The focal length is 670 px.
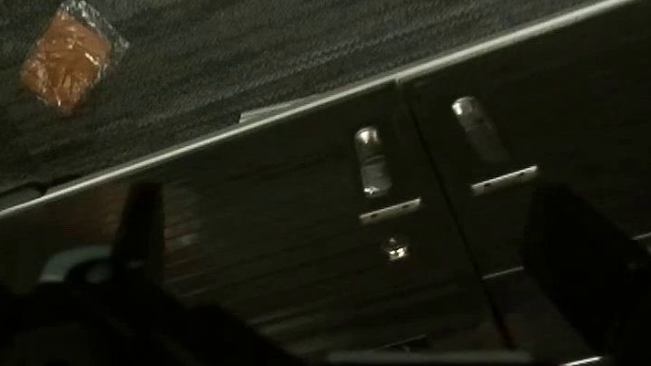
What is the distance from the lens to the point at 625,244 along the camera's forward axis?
13.8 cm

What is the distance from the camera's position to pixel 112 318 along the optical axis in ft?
0.324

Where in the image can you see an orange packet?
[68,61]

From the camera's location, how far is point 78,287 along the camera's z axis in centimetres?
10.7

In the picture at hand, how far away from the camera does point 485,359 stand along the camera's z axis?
10.1 cm

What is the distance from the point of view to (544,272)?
0.532ft
